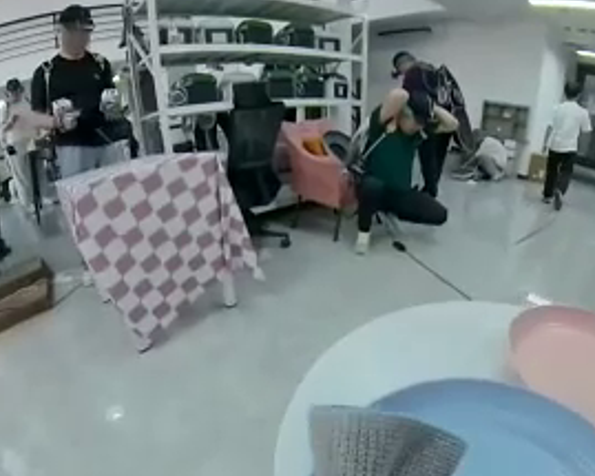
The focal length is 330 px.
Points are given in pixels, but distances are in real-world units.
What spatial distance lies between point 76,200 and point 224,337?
823 millimetres

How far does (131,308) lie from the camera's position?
132.7cm

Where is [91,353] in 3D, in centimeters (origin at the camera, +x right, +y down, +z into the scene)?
(-100.9, 49.0, 145.2)

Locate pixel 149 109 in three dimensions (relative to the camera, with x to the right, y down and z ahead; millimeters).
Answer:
(-1153, -1043, 2663)

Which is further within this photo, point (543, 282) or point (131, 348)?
point (543, 282)

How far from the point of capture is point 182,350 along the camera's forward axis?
1.416m

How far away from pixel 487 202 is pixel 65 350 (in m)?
3.893

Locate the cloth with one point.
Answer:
(374,452)

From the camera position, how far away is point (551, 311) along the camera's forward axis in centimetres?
34.1

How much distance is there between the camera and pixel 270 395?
114.6cm

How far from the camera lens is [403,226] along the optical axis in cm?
268.3

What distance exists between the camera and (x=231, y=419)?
3.444 ft

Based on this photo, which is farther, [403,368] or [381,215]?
[381,215]

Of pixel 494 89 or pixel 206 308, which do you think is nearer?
pixel 206 308

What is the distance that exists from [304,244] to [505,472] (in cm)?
224.0

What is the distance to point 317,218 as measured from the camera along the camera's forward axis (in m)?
2.912

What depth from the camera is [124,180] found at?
1259 mm

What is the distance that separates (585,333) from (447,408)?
26.8cm
